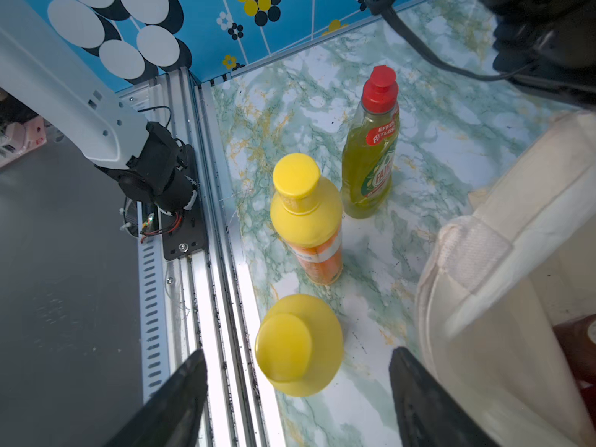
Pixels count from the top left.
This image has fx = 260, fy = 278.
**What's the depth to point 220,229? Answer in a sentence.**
The distance between the lens and point 220,229 is 0.402 m.

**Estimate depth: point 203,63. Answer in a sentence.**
The distance between the camera and point 203,63 comes out to 0.547 m.

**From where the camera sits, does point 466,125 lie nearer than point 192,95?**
Yep.

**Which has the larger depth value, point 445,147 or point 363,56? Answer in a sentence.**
Checking point 445,147 against point 363,56, the farther from the camera turns out to be point 363,56.

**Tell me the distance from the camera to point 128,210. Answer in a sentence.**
Point 128,210 is at a depth of 0.431 m.

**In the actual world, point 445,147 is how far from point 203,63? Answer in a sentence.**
The distance separating point 445,147 and point 203,63 is roughly 0.506 m.

